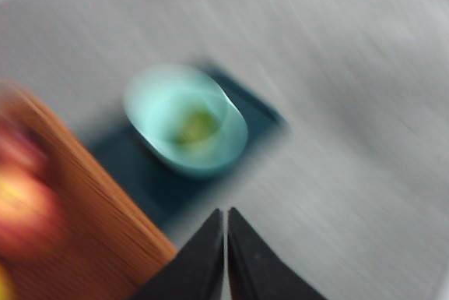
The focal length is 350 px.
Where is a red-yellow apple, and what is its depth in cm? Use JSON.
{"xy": [19, 219], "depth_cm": 31.0}
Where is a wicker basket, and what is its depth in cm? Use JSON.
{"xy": [115, 249], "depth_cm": 35.2}
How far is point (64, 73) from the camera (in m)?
0.530
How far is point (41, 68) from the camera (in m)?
0.531
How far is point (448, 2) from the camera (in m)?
0.831
